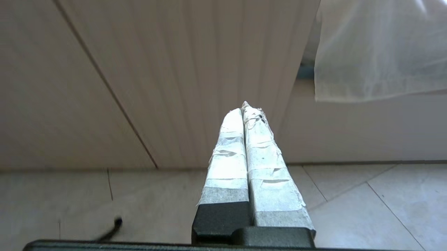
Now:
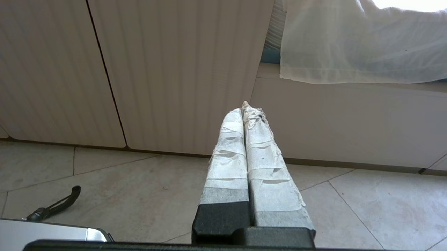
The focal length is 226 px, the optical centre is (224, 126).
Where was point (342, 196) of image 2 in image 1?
[382, 199]
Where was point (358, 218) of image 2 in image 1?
[401, 223]
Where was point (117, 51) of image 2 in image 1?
[133, 97]
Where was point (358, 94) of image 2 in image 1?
[409, 104]
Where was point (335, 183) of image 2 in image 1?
[374, 184]
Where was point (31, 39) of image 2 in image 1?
[44, 96]
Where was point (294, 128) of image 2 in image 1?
[330, 138]
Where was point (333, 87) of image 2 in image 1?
[378, 101]
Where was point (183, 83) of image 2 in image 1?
[207, 116]
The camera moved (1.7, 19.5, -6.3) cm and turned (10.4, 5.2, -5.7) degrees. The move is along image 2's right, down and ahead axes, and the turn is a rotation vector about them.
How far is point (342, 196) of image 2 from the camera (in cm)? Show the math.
In image 1: (382, 199)
Lens distortion: small
With the camera's turn undone = (382, 199) rotated by (-10.4, -5.2, 5.7) degrees = (355, 257)
Shift in y = 257 - 196 = 61 px
Pixels from centre = 257 - 126 = 131 px
Depth = (focal length * move down - pixels from centre * move ahead) / shift = (226 * 19.5 - 131 * (-6.3)) / 61 = (4407 - (-825.3)) / 61 = 5232.3 / 61 = 85.8 cm
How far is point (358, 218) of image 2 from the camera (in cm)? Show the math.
In image 1: (401, 223)
Lens distortion: small
With the camera's turn undone = (401, 223) rotated by (-10.4, -5.2, 5.7) degrees = (374, 285)
Shift in y = 285 - 218 = 67 px
Pixels from centre = 285 - 126 = 159 px
Depth = (focal length * move down - pixels from centre * move ahead) / shift = (226 * 19.5 - 159 * (-6.3)) / 67 = (4407 - (-1001.7)) / 67 = 5408.7 / 67 = 80.7 cm
